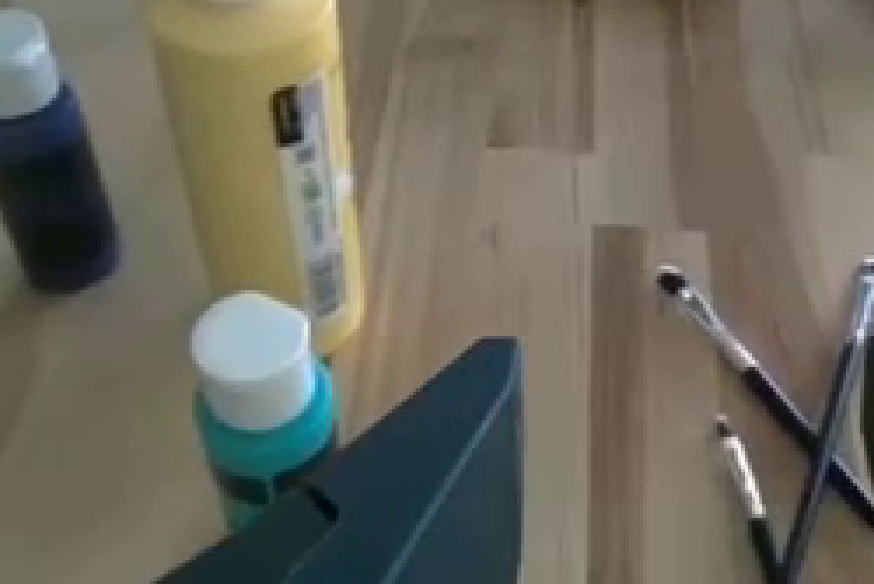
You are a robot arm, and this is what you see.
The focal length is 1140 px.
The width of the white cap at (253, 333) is 2.6 cm.
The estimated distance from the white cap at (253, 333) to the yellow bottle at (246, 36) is 7.6 cm.
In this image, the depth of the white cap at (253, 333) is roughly 26.8 cm.
